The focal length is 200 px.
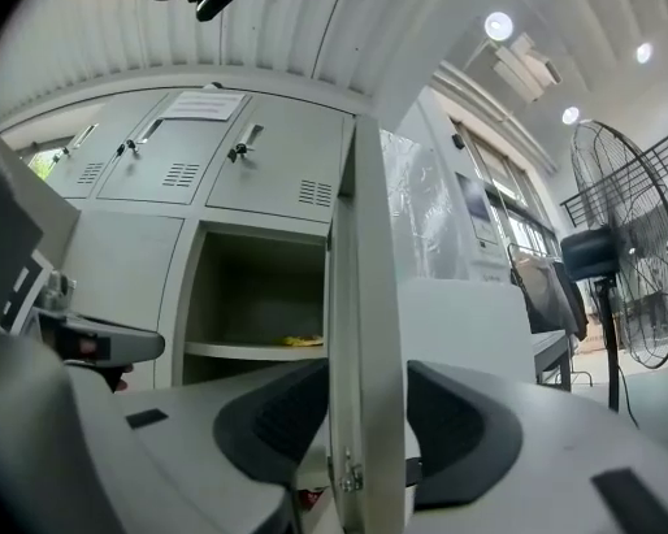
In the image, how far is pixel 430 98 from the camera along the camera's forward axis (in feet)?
6.67

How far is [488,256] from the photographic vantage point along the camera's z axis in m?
1.15

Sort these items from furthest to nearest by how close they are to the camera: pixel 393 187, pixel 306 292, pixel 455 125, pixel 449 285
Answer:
pixel 455 125
pixel 306 292
pixel 393 187
pixel 449 285

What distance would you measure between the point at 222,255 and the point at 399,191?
1.796 feet

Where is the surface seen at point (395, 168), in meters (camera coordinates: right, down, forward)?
(0.212, -0.356, 0.630)

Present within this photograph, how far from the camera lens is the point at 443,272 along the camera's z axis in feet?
1.76

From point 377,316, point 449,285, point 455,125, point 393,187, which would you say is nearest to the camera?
point 377,316

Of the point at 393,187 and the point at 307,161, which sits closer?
the point at 307,161

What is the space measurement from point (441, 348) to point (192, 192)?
55.5cm

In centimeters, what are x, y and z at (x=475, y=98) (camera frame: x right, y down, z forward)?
(243.6, -313.8, 229.4)

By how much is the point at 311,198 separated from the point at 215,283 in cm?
30.8

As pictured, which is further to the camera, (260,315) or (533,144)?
(533,144)

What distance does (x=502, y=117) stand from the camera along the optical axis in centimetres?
243.0

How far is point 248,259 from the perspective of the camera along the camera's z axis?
0.50m

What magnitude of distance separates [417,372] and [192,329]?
0.39 metres

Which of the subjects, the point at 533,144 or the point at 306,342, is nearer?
the point at 306,342

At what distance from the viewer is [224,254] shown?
1.496 ft

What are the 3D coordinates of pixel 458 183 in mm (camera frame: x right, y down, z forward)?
(1011, -702, 1344)

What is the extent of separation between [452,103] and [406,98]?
269.1cm

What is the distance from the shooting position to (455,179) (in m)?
1.35

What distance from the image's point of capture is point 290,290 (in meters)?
0.70

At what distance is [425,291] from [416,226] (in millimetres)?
300

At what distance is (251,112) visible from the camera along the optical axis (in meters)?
0.45
